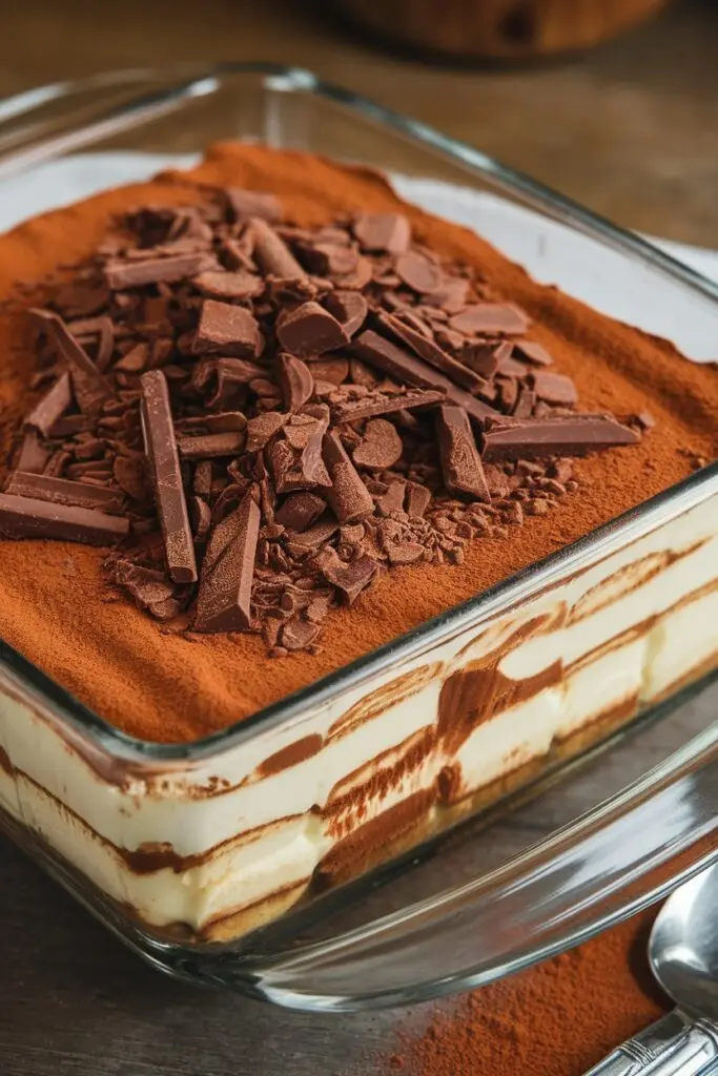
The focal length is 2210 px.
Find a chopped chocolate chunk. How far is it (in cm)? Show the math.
Position in the image: (166, 478)
Edge pixels: (148, 370), (185, 581)
Size in the image = sqrt((185 - 148)^2 + (581 - 370)^2) = 214 px
True size: about 4.6 cm
Depth = focal length * true size / size in the image = 2210 * 4.6 / 214 = 47.5 cm
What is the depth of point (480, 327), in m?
0.54
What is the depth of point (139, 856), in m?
0.44
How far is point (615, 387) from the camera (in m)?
0.54
